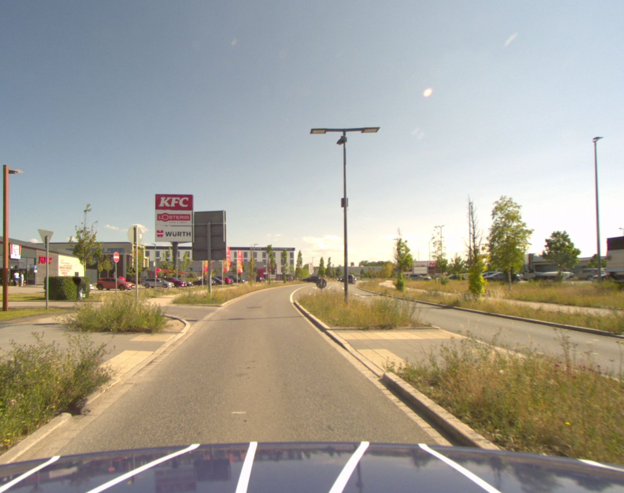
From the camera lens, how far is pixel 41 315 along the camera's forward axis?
10.6 m

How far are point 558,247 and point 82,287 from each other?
3518 centimetres

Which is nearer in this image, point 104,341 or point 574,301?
point 104,341

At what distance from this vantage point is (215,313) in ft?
47.2

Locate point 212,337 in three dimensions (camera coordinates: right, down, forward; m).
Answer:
(-2.80, 2.51, 8.61)

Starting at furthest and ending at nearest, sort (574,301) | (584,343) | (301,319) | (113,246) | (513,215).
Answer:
(113,246) > (513,215) > (574,301) > (301,319) > (584,343)

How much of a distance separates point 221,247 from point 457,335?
55.1 feet

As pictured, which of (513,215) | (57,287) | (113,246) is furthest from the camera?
(113,246)

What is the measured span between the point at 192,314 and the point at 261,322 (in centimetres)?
375

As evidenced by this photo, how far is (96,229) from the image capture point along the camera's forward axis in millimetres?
19687

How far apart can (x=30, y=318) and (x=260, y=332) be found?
8182 millimetres

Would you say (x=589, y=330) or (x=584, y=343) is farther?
(x=589, y=330)

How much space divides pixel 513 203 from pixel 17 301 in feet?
108

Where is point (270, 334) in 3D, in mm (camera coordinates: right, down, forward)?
(-1266, 2545, 9312)

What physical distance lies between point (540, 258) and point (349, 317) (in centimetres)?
3322

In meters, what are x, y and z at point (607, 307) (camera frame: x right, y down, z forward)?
(12.79, 2.82, 17.08)

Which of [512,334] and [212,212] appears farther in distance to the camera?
[212,212]

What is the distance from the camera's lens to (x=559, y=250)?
3048 centimetres

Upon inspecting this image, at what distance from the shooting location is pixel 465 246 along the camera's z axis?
18.0 m

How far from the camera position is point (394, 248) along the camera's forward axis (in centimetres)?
2873

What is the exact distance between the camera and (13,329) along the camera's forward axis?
796cm

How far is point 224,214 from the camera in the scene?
2285 cm

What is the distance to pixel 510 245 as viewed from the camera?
26128mm
